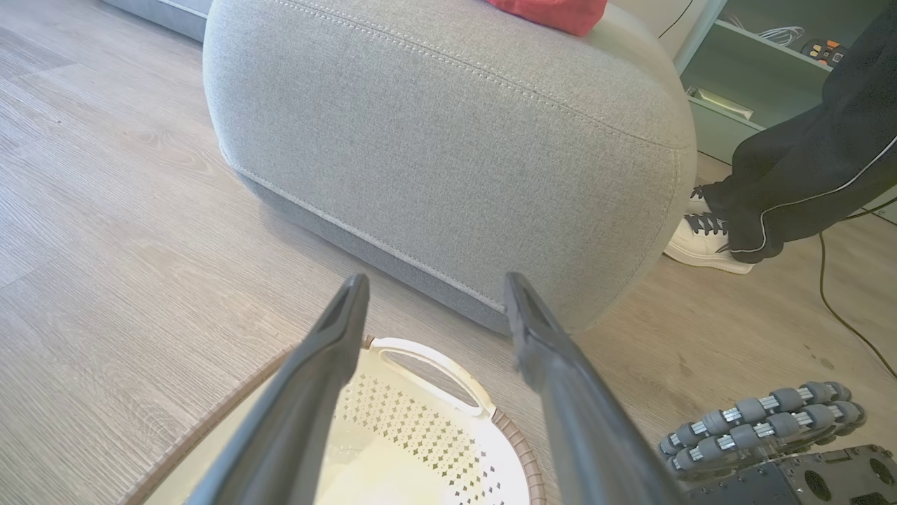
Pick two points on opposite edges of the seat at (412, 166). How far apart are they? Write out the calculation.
True size ≈ 53.9 cm
Edges: (231, 166), (696, 166)
Size in the image = 696 - 231 = 465 px
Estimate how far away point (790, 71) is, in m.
1.172
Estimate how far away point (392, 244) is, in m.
0.413
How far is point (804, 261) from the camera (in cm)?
93.0
